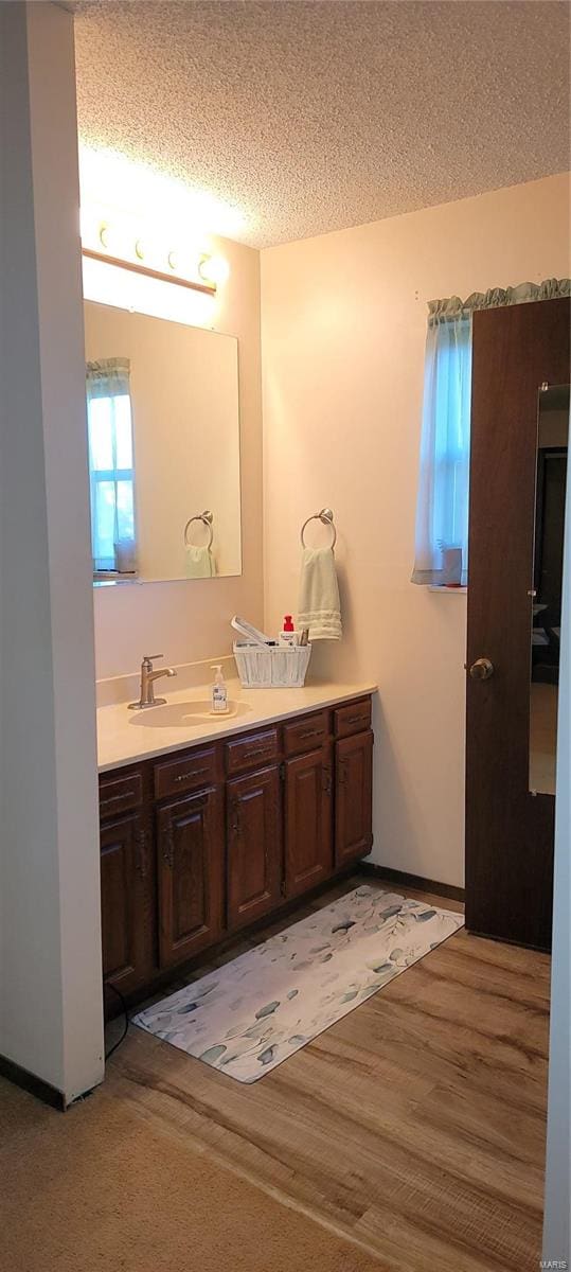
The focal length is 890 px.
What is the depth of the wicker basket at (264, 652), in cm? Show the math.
Endpoints: (233, 652), (311, 652)
Physical size ~ 30.4 cm
Size in pixels = 311 - 233 = 78 px
Distance from the camera = focal length * physical size / size in pixels = 890 * 30.4 / 78 = 346.9 cm
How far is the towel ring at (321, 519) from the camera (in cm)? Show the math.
Endpoints: (331, 509), (331, 549)
Physical size ~ 15.8 cm
Size in pixels = 549 - 509 = 40 px
Distance from the camera = focal length * physical size / size in pixels = 890 * 15.8 / 40 = 351.6 cm
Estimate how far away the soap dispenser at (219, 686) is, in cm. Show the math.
Endpoints: (216, 665), (221, 714)
Physical size ~ 17.2 cm
Size in pixels = sqrt((221 - 216)**2 + (714 - 665)**2) = 49 px
Distance from the camera = focal length * physical size / size in pixels = 890 * 17.2 / 49 = 312.4 cm
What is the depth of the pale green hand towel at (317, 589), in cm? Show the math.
Endpoints: (316, 549), (320, 640)
Physical size ~ 36.2 cm
Size in pixels = sqrt((320 - 316)**2 + (640 - 549)**2) = 91 px
Distance from the camera = focal length * physical size / size in pixels = 890 * 36.2 / 91 = 354.0 cm
